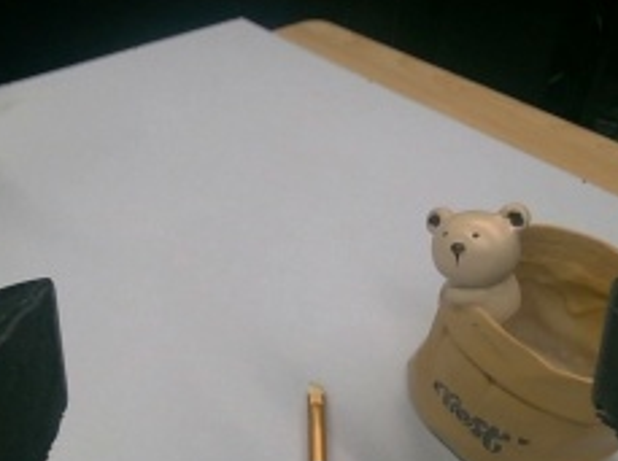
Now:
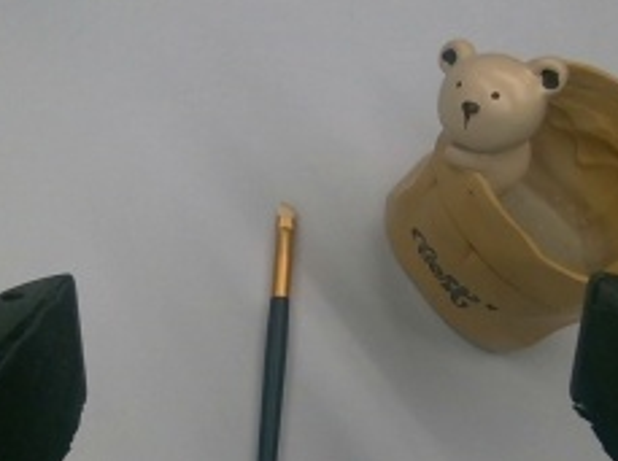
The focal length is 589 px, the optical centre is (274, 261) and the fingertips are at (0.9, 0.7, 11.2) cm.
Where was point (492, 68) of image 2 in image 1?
[469, 219]
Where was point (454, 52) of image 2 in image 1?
[437, 216]
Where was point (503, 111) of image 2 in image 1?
[484, 247]
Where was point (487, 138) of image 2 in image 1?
[477, 271]
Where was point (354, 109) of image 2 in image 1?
[364, 303]
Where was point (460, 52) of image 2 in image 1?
[441, 216]
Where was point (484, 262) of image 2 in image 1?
[505, 391]
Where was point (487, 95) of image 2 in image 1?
[468, 237]
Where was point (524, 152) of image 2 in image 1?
[513, 284]
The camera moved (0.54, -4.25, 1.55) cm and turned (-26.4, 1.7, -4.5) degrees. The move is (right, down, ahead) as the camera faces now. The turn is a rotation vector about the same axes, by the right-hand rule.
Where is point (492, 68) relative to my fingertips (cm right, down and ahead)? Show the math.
Match in image 1: (469, 219)
Lens distortion: small
Without the rotation = (469, 219) rotated by (26.4, -1.7, 4.5) degrees = (492, -65)
Disparity in y = -65 - 68 = -133 px
Pixels from centre = -65 - 261 = -326 px
Depth = (focal length × move down - pixels from centre × move ahead) / disparity = (589 × (-4.25) - (-326) × 1.55) / (-133) = (-2503.25 - (-505.3)) / (-133) = -1997.95 / (-133) = 15.0 cm
Right of the camera = (x - centre x) × depth / focal length = (492 - 274) × 15.0 / 589 = 5.6 cm
Down from the camera = (y - centre y) × depth / focal length = (68 - 261) × 15.0 / 589 = -4.9 cm
Offset = (right, down, depth) - fingertips = (5.6, -4.9, 15.0) - (0.9, 0.7, 11.2) = (4.7, -5.6, 3.8) cm
Between the fingers? no
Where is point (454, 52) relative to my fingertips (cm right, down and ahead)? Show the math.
Match in image 1: (437, 216)
Lens distortion: small
Without the rotation = (437, 216) rotated by (26.4, -1.7, 4.5) degrees = (457, -72)
Disparity in y = -72 - 52 = -124 px
Pixels from centre = -72 - 261 = -333 px
Depth = (focal length × move down - pixels from centre × move ahead) / disparity = (589 × (-4.25) - (-333) × 1.55) / (-124) = (-2503.25 - (-516.15)) / (-124) = -1987.1 / (-124) = 16.0 cm
Right of the camera = (x - centre x) × depth / focal length = (454 - 274) × 16.0 / 589 = 4.9 cm
Down from the camera = (y - centre y) × depth / focal length = (52 - 261) × 16.0 / 589 = -5.7 cm
Offset = (right, down, depth) - fingertips = (4.9, -5.7, 16.0) - (0.9, 0.7, 11.2) = (4.0, -6.4, 4.8) cm
Between the fingers? no
